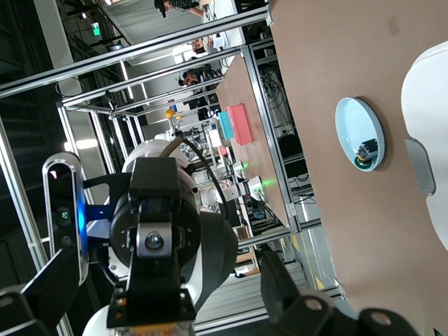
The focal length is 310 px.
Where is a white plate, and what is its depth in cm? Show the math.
Position in the image: (357, 124)
Opposite edges: (350, 98), (370, 170)
Apparent span = √((370 − 350)² + (170 − 98)²) = 75 px
Real span ≈ 17.5 cm
Distance = focal length × real span ÷ apparent span = 310 × 17.5 ÷ 75 = 72.3 cm
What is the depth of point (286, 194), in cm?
189.5
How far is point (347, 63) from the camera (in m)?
0.728
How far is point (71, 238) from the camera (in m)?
0.302
